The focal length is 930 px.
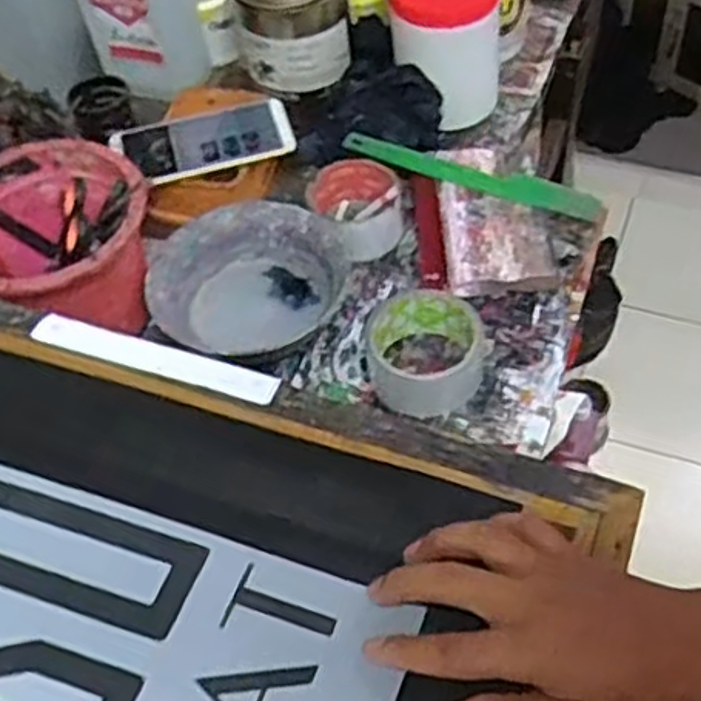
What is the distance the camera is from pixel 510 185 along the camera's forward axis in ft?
2.680

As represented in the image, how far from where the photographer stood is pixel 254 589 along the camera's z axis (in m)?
0.495

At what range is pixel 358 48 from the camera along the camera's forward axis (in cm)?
90.6

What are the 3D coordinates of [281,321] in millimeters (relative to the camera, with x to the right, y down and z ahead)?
(-54, -24, 768)

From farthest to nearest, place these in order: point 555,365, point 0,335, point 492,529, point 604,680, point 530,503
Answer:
1. point 555,365
2. point 0,335
3. point 530,503
4. point 492,529
5. point 604,680

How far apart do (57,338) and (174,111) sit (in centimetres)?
36.3

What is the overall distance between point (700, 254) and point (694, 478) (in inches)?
19.36

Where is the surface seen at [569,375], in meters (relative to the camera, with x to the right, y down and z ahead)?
(0.404, 0.045, 1.675)

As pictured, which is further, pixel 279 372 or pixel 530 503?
pixel 279 372

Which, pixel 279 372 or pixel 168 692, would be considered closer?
pixel 168 692

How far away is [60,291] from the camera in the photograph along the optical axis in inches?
26.98

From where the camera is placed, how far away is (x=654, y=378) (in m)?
1.704

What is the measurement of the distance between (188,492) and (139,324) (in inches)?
9.70

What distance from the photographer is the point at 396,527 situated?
50.5 cm

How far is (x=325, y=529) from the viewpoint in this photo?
20.15 inches

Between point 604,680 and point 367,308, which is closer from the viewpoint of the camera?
point 604,680

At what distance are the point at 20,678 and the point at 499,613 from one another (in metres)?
0.240

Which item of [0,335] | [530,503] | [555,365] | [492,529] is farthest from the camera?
[555,365]

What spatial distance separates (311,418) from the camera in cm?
56.1

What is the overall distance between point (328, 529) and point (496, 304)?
1.085 ft

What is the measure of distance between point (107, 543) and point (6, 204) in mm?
371

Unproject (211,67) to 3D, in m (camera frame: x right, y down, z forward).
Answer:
(-0.145, -0.303, 1.010)

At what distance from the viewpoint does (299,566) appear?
50.1 cm
